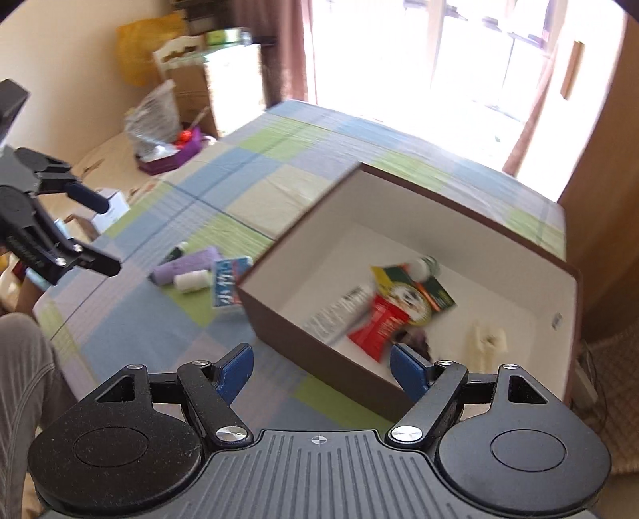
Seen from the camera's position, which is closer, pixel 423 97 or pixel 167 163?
pixel 167 163

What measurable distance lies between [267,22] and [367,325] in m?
1.958

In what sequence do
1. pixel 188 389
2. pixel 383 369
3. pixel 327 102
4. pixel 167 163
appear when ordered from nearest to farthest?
pixel 188 389
pixel 383 369
pixel 167 163
pixel 327 102

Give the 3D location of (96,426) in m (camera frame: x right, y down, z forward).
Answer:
(-0.052, 0.035, 0.049)

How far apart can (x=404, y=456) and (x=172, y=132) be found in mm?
1413

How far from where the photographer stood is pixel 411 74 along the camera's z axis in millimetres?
1424

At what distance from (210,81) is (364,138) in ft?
2.764

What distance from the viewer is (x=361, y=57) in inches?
60.03

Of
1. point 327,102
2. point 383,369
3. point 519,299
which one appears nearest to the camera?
point 383,369

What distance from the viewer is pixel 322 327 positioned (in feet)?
1.186

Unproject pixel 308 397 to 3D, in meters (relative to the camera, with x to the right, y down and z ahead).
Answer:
(-0.011, 0.138, 0.323)

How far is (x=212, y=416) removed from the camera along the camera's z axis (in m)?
0.064

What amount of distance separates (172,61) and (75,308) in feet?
4.187

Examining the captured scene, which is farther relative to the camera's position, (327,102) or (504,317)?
(327,102)

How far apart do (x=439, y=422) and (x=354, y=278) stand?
0.357m

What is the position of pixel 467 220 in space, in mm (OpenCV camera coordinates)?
(191, -72, 344)

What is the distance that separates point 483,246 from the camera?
1.168ft

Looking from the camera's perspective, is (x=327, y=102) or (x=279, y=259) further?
(x=327, y=102)

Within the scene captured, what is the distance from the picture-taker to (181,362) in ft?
1.132

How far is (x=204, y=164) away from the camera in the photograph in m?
0.595

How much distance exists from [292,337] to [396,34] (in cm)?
184.8

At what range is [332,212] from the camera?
376 millimetres

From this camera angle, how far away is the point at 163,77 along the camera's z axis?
1047 mm
